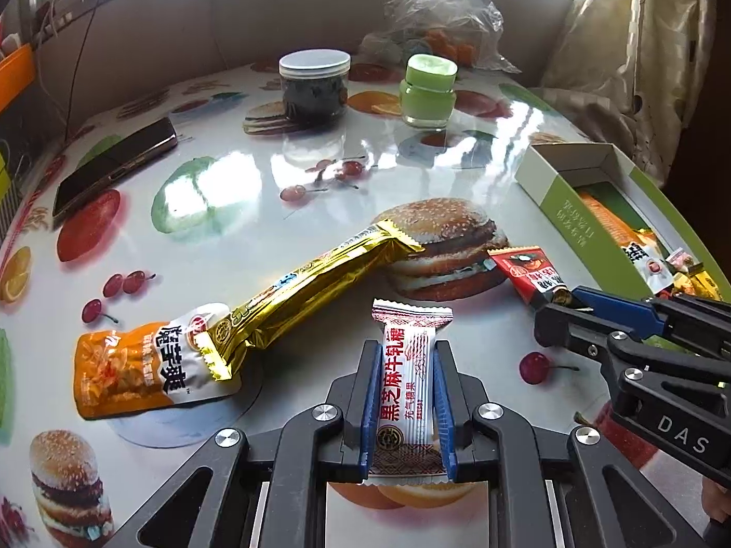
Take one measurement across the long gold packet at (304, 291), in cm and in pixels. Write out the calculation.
Actual size: about 2.3 cm
Edges: (291, 271), (317, 310)
Apparent size = sqrt((317 - 291)^2 + (310 - 271)^2) = 47 px
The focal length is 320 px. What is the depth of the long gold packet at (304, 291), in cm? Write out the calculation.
Distance = focal length * actual size / apparent size = 320 * 2.3 / 47 = 15.7 cm
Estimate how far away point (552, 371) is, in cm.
16.2
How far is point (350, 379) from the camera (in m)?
0.097
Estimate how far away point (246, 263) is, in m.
0.178
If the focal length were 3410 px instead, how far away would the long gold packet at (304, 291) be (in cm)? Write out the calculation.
Distance = focal length * actual size / apparent size = 3410 * 2.3 / 47 = 166.9 cm
